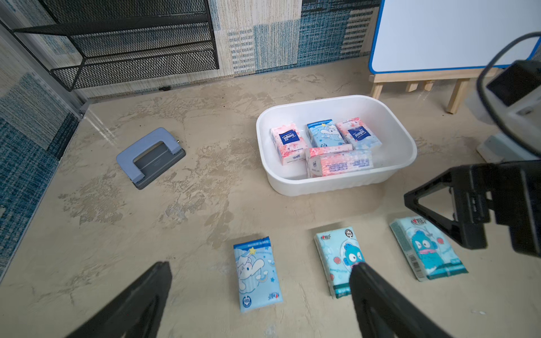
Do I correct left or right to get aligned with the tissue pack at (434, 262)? Right, no doubt.
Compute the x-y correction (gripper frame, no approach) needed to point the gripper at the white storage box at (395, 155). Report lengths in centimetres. It's 23.1 centimetres to the right and 4.8 centimetres down.
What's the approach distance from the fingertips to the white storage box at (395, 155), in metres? Roughly 0.235 metres.
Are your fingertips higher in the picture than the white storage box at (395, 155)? No.
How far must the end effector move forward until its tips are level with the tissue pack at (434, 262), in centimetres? Around 9.3 centimetres forward.
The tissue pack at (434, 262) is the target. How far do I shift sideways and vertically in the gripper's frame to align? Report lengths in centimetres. To line the gripper up with the tissue pack at (434, 262) in its own frame, it should move 21.3 centimetres to the right and 11.8 centimetres down.
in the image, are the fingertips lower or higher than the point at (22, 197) The fingertips are lower in the image.
